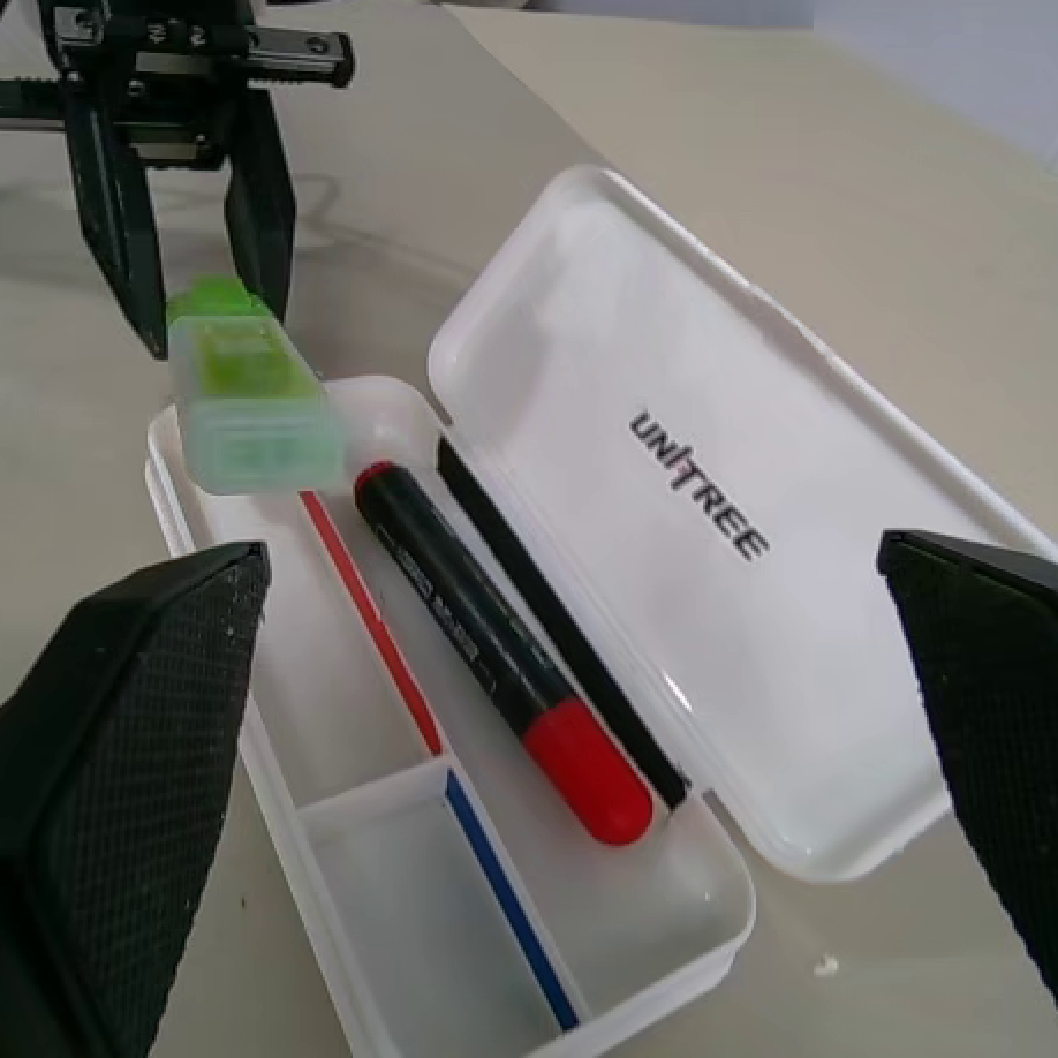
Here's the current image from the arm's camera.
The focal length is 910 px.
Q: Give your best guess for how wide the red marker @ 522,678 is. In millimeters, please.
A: About 18 mm
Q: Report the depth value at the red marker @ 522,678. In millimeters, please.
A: About 226 mm
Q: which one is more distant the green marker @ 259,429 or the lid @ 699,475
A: The lid
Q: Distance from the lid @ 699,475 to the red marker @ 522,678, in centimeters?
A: About 7 cm
